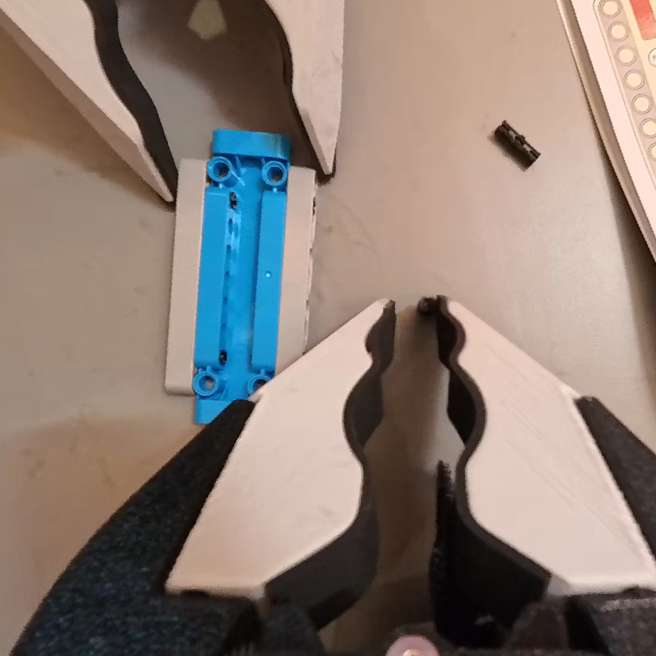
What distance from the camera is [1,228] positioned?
0.17 metres

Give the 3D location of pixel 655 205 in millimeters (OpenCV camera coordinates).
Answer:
(102, -38, 135)

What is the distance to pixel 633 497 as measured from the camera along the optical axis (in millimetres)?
65

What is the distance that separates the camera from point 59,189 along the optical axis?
17.3 centimetres

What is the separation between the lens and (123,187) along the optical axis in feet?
0.56

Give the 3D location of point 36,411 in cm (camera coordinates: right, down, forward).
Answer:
(-8.6, 2.7, 17.0)

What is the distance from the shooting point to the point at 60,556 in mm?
167

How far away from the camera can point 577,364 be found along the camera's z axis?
145mm

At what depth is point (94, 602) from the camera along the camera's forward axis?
0.218 feet

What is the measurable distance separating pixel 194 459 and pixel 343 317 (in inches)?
3.18

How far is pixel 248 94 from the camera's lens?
166mm

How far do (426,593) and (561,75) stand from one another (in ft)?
0.57

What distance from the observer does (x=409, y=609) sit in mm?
149

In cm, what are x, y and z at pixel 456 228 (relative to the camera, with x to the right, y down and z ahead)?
(4.3, -3.2, 15.3)
